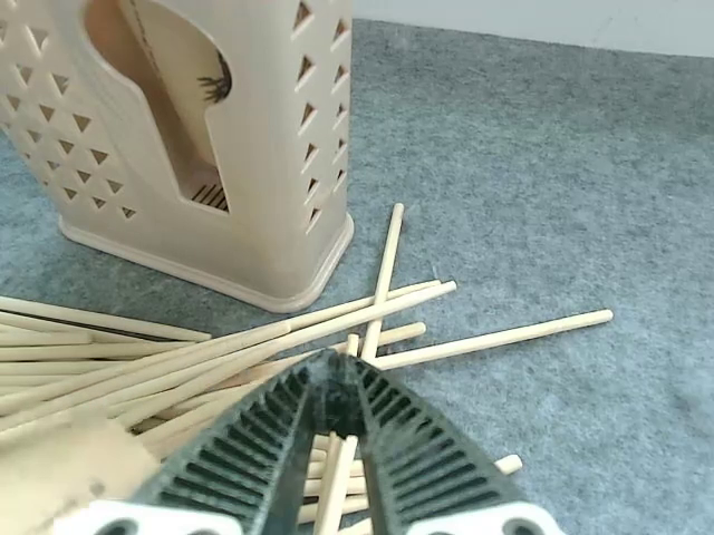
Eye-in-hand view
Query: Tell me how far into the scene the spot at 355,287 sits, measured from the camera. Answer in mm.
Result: Estimated at 239 mm.
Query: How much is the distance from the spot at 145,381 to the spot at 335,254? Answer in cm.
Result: approx 10.0 cm
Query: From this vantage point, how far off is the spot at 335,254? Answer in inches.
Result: It's roughly 9.6 in from the lens.
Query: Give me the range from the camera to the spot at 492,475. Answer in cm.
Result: 7.8 cm from the camera.
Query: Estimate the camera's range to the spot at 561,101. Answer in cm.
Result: That's 34.5 cm.
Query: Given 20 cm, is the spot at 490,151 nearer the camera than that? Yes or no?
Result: No
